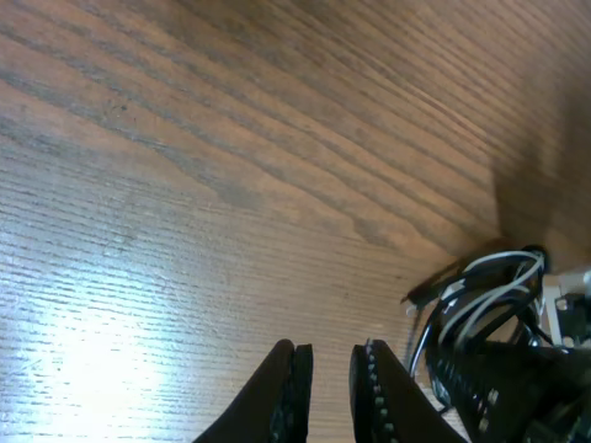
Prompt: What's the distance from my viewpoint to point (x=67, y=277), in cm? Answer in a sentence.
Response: In this image, the depth of point (x=67, y=277) is roughly 19.0 cm.

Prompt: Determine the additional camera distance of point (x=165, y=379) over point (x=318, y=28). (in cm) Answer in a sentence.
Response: The additional distance from the camera to point (x=165, y=379), beyond point (x=318, y=28), is 3.1 cm.

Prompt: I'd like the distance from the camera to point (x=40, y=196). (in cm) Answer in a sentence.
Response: From where the picture was taken, point (x=40, y=196) is about 17.6 cm away.

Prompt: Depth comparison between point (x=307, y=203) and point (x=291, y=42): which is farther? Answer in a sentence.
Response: Between point (x=291, y=42) and point (x=307, y=203), the one that lies farther from the camera is point (x=307, y=203).

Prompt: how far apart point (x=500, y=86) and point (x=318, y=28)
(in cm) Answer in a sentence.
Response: As the crow flies, point (x=500, y=86) to point (x=318, y=28) is 12.7 cm.

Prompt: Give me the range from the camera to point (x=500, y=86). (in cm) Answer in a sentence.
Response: The camera depth at point (x=500, y=86) is 23.9 cm.

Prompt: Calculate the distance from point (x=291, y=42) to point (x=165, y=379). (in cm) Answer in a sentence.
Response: In the real scene, point (x=291, y=42) and point (x=165, y=379) are separated by 18.7 cm, point to point.

